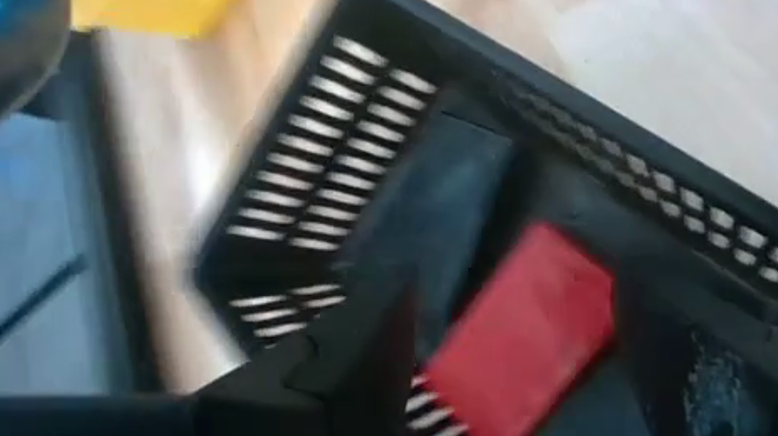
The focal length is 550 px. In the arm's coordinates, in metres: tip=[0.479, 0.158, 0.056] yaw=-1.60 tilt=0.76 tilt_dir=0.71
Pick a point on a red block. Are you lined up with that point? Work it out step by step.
Red block: pixel (532, 330)
Where the gripper would land if lowered straight down: (596, 281)
Gap right in the image: about -0.019 m
Gap up in the image: about -0.014 m
Image right, in the arm's axes = (cos(yaw), sin(yaw)) = (cos(-1.60), sin(-1.60)) = (-0.029, -1.000)
Image up, in the arm's axes = (-sin(yaw), cos(yaw)) = (1.000, -0.029)
Move = gap right * image right + gap up * image up = -0.019 * (-0.029, -1.000) + (-0.014) * (1.000, -0.029) = (-0.013, 0.019) m
Goal = tip + move = (0.479, 0.158) + (-0.013, 0.019) = (0.466, 0.177) m
Length of the move = sqrt((-0.013)^2 + 0.019^2) = 0.023 m
Lined up (within 0.02 m)? 0.023 >= 0.02, so no
